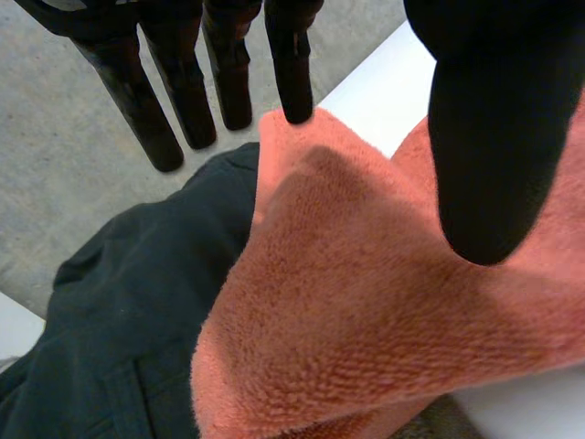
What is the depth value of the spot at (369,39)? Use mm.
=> 661 mm.
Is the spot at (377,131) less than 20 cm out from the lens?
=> Nope.
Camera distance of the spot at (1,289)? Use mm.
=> 479 mm.
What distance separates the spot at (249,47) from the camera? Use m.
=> 0.569 m.
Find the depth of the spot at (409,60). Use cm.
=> 48.0 cm.
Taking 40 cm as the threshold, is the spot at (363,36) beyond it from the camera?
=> Yep.
